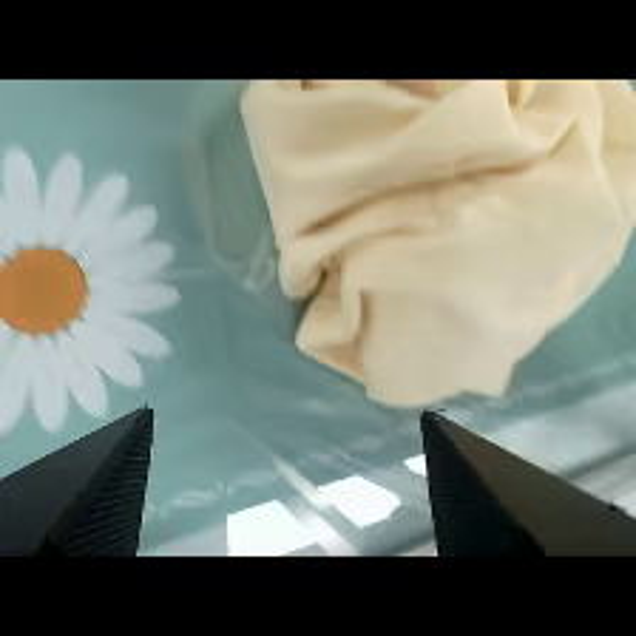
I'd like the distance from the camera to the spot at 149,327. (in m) 0.309 metres
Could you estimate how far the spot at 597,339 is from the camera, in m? 0.482 metres
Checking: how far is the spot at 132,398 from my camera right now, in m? 0.307 metres
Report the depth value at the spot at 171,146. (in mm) 311 millimetres
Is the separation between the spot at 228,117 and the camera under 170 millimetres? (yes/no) no
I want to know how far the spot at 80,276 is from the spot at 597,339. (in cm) 36.1 centimetres
